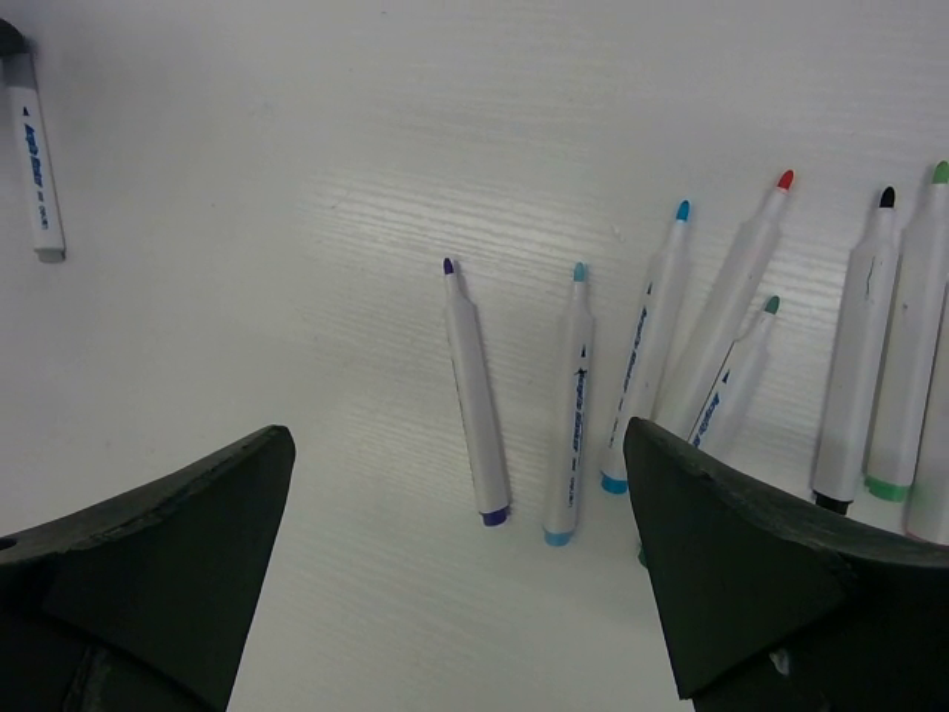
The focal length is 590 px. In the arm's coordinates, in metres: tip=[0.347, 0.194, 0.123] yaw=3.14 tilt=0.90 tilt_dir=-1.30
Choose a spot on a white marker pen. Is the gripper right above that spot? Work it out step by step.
White marker pen: pixel (561, 503)
Spot straight below the gripper: (539, 402)
Offset right in the image ≈ 0.009 m
Offset up in the image ≈ -0.040 m
Image right, in the arm's axes = (cos(yaw), sin(yaw)) = (cos(3.14), sin(3.14)) = (-1.000, 0.002)
Image up, in the arm's axes = (-sin(yaw), cos(yaw)) = (-0.002, -1.000)
Move = offset right × image right + offset up × image up = 0.009 × (-1.000, 0.002) + (-0.040) × (-0.002, -1.000) = (-0.009, 0.040) m
New position = tip + move = (0.347, 0.194) + (-0.009, 0.040) = (0.338, 0.234) m
Length of the move = √((-0.009)² + 0.040²) = 0.041 m
Lined up (within 0.02 m)? 0.041 ≥ 0.02, so no
